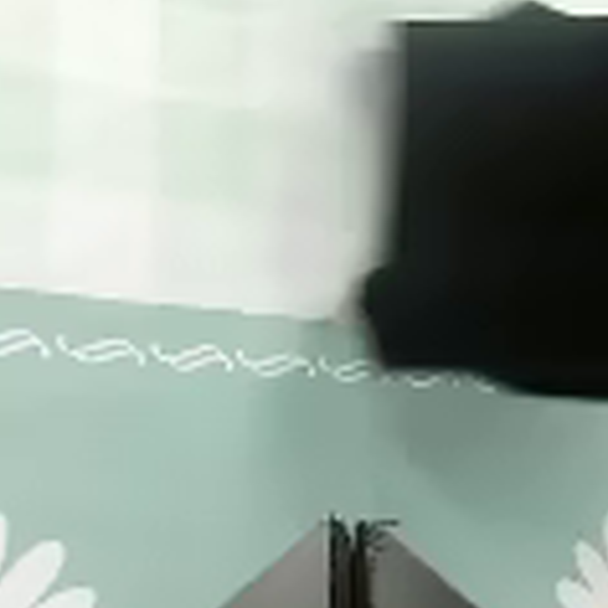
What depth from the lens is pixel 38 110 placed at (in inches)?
17.48

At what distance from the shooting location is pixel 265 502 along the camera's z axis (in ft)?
1.498

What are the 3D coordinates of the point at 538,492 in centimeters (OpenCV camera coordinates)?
(10.0, 8.0, 52.1)

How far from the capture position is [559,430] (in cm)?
53.4

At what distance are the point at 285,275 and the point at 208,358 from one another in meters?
0.048

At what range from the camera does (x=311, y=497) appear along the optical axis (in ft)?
1.531

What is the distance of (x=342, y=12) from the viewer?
0.518 metres

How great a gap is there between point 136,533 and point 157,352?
6.5cm

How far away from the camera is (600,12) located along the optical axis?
595 mm

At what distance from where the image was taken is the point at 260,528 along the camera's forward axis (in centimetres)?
45.3

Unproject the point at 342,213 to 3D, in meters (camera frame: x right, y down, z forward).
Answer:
(0.016, -0.036, 0.499)

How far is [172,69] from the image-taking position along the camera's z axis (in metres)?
0.473

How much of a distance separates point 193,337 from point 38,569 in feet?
0.329

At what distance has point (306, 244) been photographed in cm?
48.8

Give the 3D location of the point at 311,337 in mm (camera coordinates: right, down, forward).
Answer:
(3, 13, 481)

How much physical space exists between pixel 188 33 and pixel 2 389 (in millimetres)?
156

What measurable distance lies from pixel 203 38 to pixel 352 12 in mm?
73

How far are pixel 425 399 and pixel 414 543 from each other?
0.193 ft
